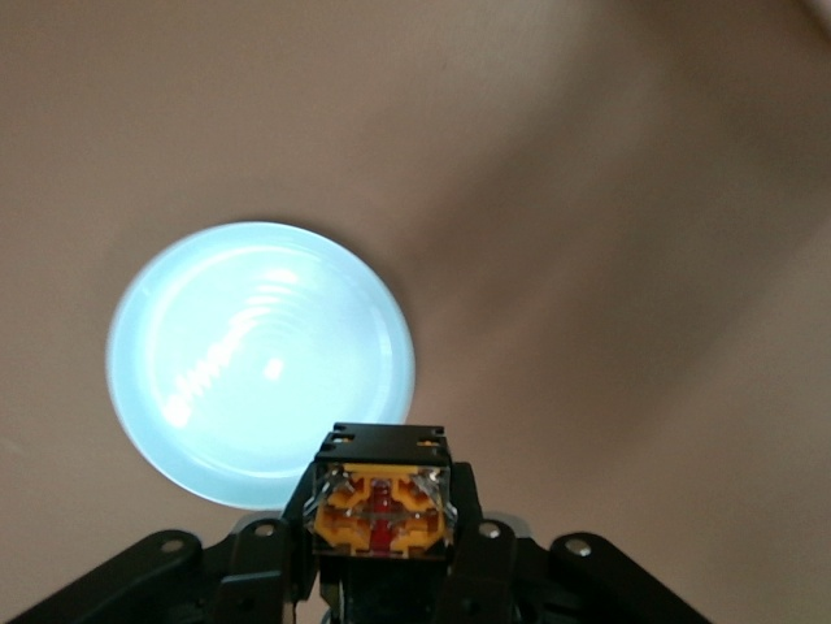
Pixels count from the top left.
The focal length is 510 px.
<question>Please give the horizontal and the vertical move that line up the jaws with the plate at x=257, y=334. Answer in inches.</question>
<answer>3.7 inches to the left and 1.5 inches up to line up with the plate.</answer>
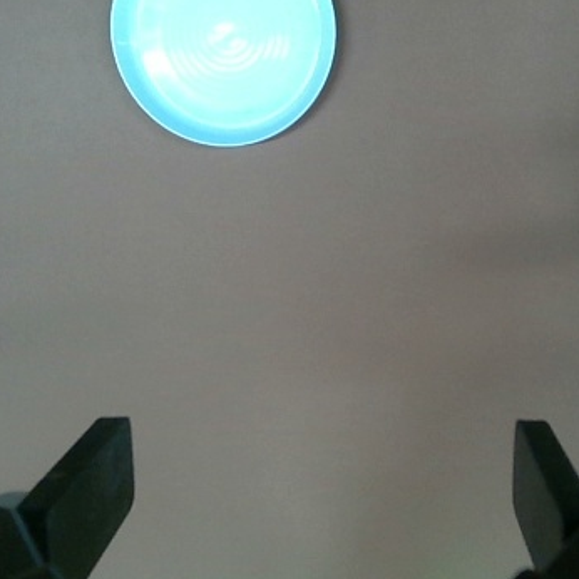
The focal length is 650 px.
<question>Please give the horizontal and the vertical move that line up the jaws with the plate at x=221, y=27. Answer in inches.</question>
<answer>4.2 inches to the left and 7.1 inches up to line up with the plate.</answer>
